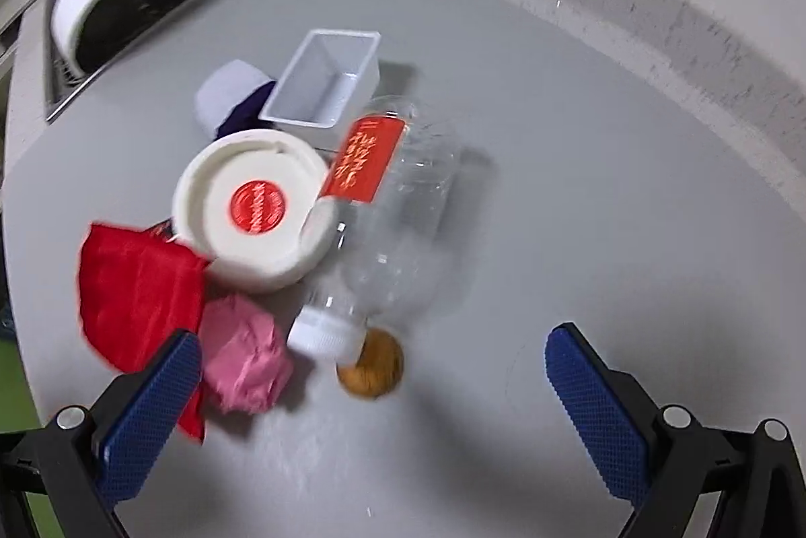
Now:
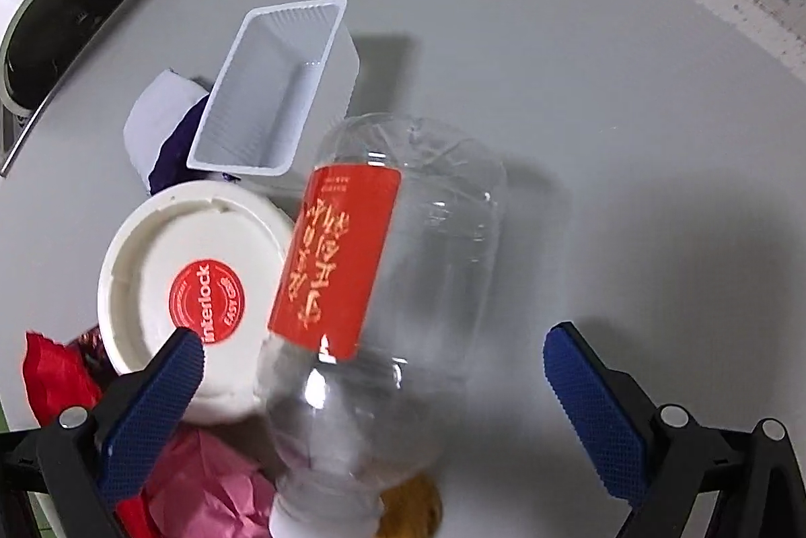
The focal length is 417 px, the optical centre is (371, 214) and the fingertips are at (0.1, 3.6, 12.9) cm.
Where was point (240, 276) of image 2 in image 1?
[285, 193]
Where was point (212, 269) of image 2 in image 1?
[265, 186]
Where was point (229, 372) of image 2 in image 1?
[268, 252]
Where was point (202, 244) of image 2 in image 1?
[260, 171]
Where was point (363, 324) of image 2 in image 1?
[374, 197]
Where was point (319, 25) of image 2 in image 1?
[358, 49]
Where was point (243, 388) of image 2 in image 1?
[276, 262]
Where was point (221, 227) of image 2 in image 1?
[276, 162]
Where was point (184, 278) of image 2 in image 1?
[243, 190]
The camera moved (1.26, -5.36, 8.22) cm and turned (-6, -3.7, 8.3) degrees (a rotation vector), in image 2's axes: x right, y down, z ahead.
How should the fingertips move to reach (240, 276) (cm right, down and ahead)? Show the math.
Same point in image 1: (285, 193)
Lens distortion: small
With the camera's turn undone = (285, 193) rotated by (6, 3.7, -8.3) degrees = (307, 160)
Disparity in y = 160 − 276 = -116 px
Pixels from centre = 160 − 214 = -54 px
Depth = (focal length × move down − pixels from centre × move ahead) ÷ disparity = (417 × (-5.36) − (-54) × 8.22) ÷ (-116) = (-2235.12 − (-443.88)) ÷ (-116) = -1791.24 ÷ (-116) = 15.4 cm
Right of the camera ≈ -5.1 cm
Down from the camera ≈ 2.4 cm
Offset = (right, down, depth) − fingertips = (-5.1, 2.4, 15.4) − (0.1, 3.6, 12.9) = (-5.2, -1.2, 2.5) cm
Between the fingers? no
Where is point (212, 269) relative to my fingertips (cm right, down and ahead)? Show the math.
Same point in image 1: (265, 186)
Lens distortion: small
With the camera's turn undone = (265, 186) rotated by (6, 3.7, -8.3) degrees = (286, 156)
Disparity in y = 156 − 269 = -113 px
Pixels from centre = 156 − 214 = -58 px
Depth = (focal length × move down − pixels from centre × move ahead) ÷ disparity = (417 × (-5.36) − (-58) × 8.22) ÷ (-113) = (-2235.12 − (-476.76)) ÷ (-113) = -1758.36 ÷ (-113) = 15.6 cm
Right of the camera ≈ -6.3 cm
Down from the camera ≈ 2.2 cm
Offset = (right, down, depth) − fingertips = (-6.3, 2.2, 15.6) − (0.1, 3.6, 12.9) = (-6.4, -1.4, 2.7) cm
Between the fingers? no
